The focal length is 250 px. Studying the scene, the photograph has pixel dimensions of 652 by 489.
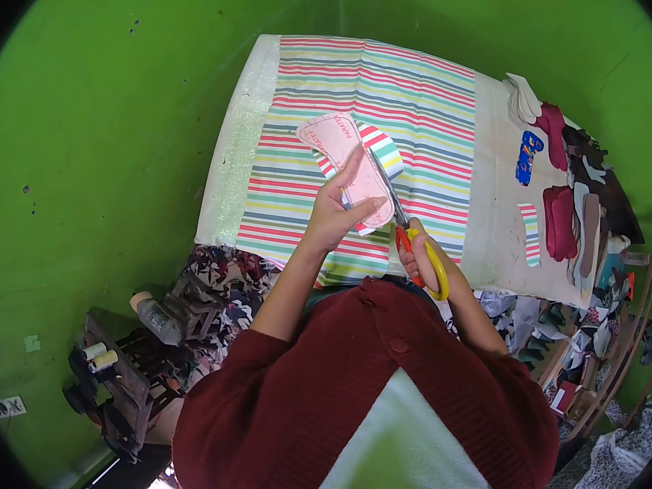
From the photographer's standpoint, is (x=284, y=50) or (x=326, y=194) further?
(x=284, y=50)

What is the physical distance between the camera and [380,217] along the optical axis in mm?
307

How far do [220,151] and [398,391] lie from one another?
57.8 cm

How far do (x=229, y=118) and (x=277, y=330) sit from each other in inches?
19.55

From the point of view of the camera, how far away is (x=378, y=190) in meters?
0.30

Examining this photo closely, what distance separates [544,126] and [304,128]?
693mm

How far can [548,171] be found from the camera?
0.47 meters

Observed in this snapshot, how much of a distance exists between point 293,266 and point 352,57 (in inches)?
21.05

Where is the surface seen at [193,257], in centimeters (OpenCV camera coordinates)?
(-75.5, 7.6, 128.2)

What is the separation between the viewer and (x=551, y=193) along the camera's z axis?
463mm

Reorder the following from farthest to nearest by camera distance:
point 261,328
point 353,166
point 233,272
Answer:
point 233,272 > point 261,328 > point 353,166

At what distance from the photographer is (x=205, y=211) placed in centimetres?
53.3

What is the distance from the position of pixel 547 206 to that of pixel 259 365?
2.408 ft

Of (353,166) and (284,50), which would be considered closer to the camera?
(353,166)

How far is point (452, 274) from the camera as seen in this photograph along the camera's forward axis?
11.57 inches

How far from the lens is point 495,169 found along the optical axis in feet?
1.61

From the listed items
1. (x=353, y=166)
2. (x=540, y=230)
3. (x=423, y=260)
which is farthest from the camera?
(x=540, y=230)

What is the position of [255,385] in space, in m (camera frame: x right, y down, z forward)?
(-0.069, 0.135, 0.207)

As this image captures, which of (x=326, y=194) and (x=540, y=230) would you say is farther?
(x=540, y=230)

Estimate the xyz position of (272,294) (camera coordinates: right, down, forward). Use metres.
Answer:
(-0.073, 0.068, 0.333)

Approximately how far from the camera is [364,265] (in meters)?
0.51

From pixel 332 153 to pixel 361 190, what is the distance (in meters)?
0.06

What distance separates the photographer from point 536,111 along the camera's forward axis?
0.44 meters
